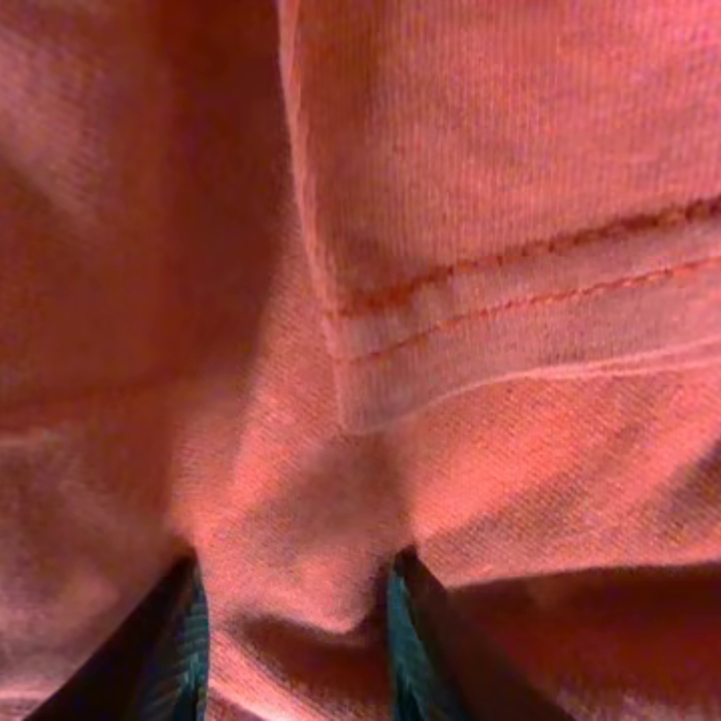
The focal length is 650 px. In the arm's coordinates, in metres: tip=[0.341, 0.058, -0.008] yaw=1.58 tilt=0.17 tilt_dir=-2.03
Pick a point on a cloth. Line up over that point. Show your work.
Cloth: pixel (297, 287)
Spot straight below the gripper: (297, 584)
Gap right in the image ≈ -0.001 m
Gap up in the image ≈ 0.045 m
Image right, in the arm's axes = (cos(yaw), sin(yaw)) = (cos(1.58), sin(1.58)) = (-0.009, 1.000)
Image up, in the arm's axes = (-sin(yaw), cos(yaw)) = (-1.000, -0.009)
Move = gap right × image right + gap up × image up = -0.001 × (-0.009, 1.000) + 0.045 × (-1.000, -0.009) = (-0.045, -0.001) m
Goal = tip + move = (0.341, 0.058) + (-0.045, -0.001) = (0.296, 0.057) m
Length of the move = √((-0.045)² + (-0.001)²) = 0.045 m
Already lined up (within 0.02 m)? 0.045 ≥ 0.02, so no
